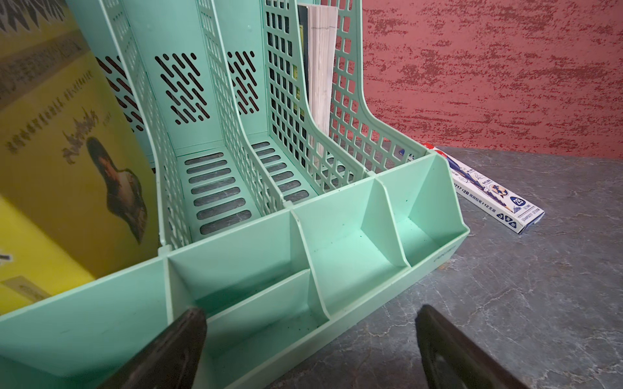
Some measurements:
What lateral offset separates the yellow book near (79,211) from the gripper's fingertips (metres)?
left 0.12
How far is it, along the gripper's heading, from the fingertips to the yellow book (metres)? Number only.
0.04
In the wrist image, what vertical offset does the yellow book have from the end effector's pointing axis (metres)?
up 0.03
